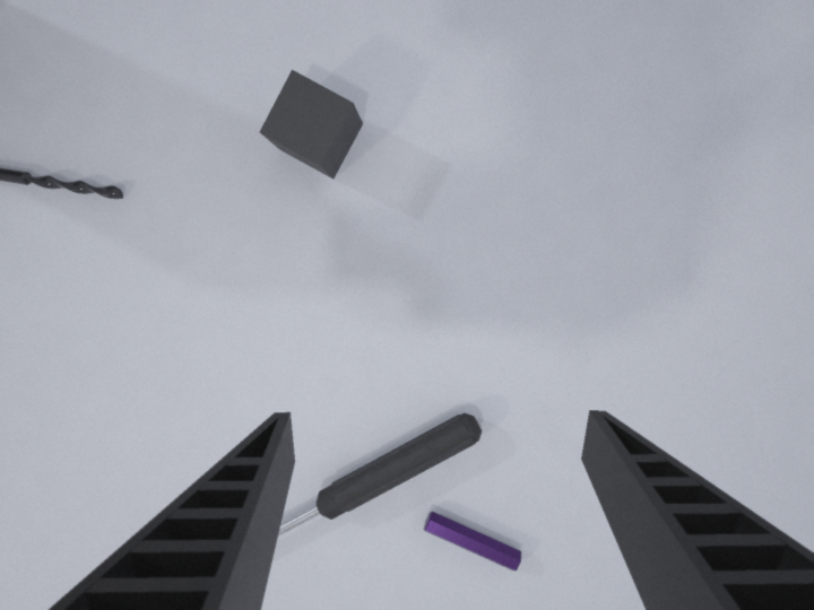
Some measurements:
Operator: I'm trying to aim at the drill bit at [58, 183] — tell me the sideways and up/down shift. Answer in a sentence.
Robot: It needs 6.2 inches to the left and 1.3 inches up.
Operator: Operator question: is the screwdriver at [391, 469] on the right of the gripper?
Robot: no
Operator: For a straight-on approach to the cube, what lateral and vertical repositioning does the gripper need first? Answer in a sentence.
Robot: You'd go 1.6 inches to the left and 2.3 inches up.
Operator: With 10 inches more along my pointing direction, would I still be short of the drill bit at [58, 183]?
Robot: no
